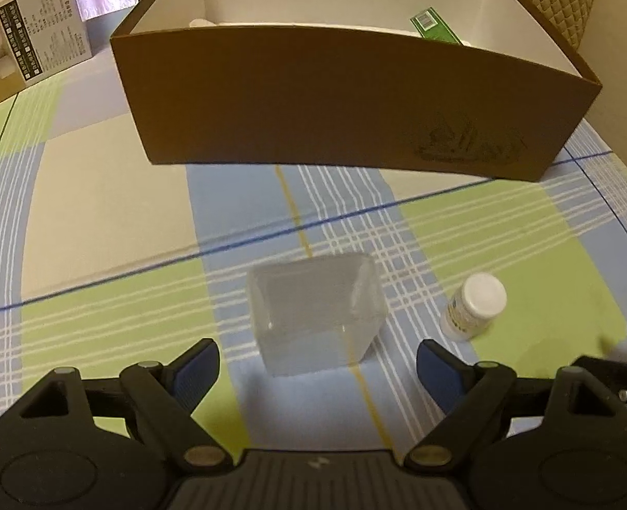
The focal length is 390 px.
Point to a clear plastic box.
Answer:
(316,312)

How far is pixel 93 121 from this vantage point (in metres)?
0.321

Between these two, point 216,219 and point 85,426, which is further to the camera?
point 216,219

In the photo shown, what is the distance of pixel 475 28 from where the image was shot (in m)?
0.402

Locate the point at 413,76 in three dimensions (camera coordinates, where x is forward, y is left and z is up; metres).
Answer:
(0.222, -0.063, 0.113)

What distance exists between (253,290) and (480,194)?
22.6 cm

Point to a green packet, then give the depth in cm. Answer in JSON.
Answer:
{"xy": [433, 27], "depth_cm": 33.0}

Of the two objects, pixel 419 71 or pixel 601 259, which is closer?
pixel 419 71

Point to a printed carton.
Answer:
[13, 41]

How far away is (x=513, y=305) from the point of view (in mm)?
248

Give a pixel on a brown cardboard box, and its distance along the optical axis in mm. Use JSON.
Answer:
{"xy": [356, 97], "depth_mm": 240}

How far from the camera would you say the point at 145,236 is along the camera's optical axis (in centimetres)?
26.2

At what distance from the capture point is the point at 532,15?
27.9 centimetres

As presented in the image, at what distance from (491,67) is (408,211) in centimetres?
12.4

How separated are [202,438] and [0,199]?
0.349 meters

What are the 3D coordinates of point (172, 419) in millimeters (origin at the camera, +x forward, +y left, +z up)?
(72, 29, -34)

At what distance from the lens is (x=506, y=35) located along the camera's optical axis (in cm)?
33.6

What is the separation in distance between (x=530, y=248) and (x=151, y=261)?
0.287 meters

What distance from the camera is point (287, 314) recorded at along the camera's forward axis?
0.501 feet

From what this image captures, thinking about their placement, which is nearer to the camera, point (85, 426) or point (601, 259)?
point (85, 426)

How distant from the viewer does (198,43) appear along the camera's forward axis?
200 millimetres

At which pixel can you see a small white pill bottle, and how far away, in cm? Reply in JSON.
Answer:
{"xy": [475, 305], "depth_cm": 19.7}
